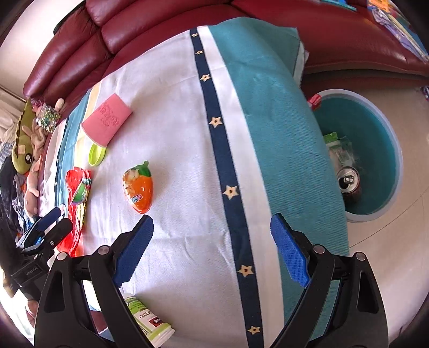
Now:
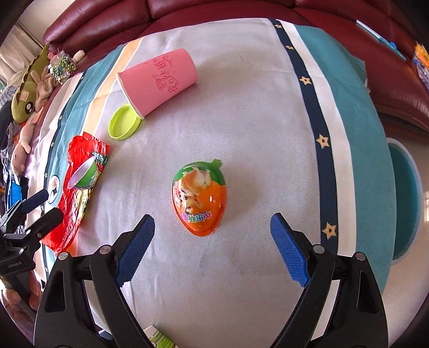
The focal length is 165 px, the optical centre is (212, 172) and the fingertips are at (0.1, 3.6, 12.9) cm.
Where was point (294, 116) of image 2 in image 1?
[193, 112]
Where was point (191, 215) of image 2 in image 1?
[130, 199]
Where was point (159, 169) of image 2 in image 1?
[118, 177]
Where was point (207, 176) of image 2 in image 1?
[135, 172]
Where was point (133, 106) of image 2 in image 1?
[95, 142]
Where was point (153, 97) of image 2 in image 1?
[106, 132]
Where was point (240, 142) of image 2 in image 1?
[158, 144]
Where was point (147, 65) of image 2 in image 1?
[95, 113]
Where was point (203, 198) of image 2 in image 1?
[135, 186]
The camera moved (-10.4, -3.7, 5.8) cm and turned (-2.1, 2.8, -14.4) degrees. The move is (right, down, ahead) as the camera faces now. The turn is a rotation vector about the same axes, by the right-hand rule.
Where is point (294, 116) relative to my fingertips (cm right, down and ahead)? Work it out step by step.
In image 1: (193, 112)
Lens distortion: too large to triangulate
Depth ≈ 15.7 cm
Right of the camera ≈ 9.0 cm
Down from the camera ≈ -6.2 cm
From the fingertips = (right, down, depth) − fingertips = (9.0, -6.2, 15.7) − (0.1, 3.6, 12.9) = (8.9, -9.8, 2.8) cm
If I closed now, would that point be between the fingertips? no
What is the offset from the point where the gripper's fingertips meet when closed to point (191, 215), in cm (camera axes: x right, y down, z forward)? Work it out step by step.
In image 1: (130, 199)
Lens distortion: too large to triangulate
Depth ≈ 13.4 cm
Right of the camera = (x − centre x) × depth ÷ focal length = (191 − 212) × 13.4 ÷ 165 = -1.7 cm
Down from the camera = (y − centre y) × depth ÷ focal length = (215 − 172) × 13.4 ÷ 165 = 3.5 cm
From the fingertips = (right, down, depth) − fingertips = (-1.7, 3.5, 13.4) − (0.1, 3.6, 12.9) = (-1.8, -0.1, 0.5) cm
If I closed now, would that point be between the fingertips? yes
